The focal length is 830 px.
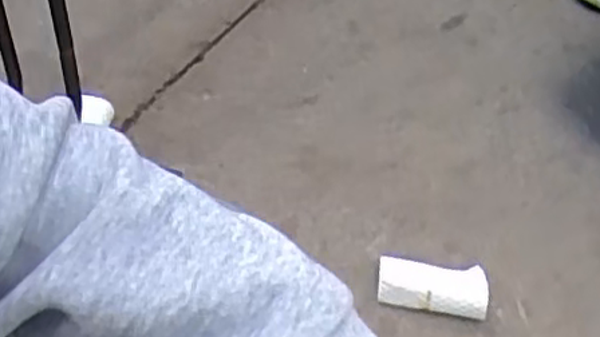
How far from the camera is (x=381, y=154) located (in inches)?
46.27

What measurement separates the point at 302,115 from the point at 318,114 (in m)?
0.02

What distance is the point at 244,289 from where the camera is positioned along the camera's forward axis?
30.1cm

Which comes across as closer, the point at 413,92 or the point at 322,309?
the point at 322,309

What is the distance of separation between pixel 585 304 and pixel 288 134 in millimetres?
447

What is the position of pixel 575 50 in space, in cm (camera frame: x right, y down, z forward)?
(44.4, -19.2, 135.2)

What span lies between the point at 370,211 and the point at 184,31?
419 mm

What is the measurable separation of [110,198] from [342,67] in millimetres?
1018

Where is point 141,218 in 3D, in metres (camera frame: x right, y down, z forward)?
(-0.058, 0.018, 0.303)

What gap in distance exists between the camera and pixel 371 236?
43.19 inches

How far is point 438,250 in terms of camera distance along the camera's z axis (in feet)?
3.60

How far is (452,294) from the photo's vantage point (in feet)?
3.26

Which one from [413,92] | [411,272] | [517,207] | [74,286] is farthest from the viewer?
[413,92]

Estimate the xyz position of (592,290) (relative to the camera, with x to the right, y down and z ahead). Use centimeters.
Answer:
(36.5, 15.2, 106.5)

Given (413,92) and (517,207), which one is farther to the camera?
(413,92)

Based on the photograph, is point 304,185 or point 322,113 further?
point 322,113

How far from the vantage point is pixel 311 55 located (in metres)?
1.29

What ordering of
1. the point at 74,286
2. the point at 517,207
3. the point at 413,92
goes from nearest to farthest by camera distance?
the point at 74,286, the point at 517,207, the point at 413,92

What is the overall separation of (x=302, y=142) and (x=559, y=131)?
0.38 m

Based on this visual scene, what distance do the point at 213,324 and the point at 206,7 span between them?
110.4 cm

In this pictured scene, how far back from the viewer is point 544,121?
123.1cm

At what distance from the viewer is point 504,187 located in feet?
3.82

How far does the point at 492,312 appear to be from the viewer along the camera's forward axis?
102.7 cm
